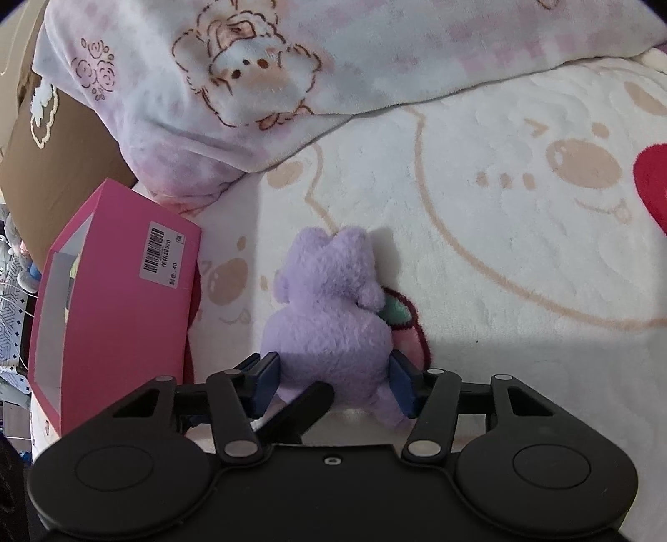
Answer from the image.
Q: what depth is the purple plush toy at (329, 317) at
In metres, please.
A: 0.135 m
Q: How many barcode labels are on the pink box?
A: Just one
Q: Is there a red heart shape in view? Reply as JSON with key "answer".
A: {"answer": "yes"}
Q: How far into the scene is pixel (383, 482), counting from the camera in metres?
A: 0.050 m
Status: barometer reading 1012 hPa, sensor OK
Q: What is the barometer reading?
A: The barometer reading is 1012 hPa.
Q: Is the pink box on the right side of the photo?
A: No, the pink box is on the left side.
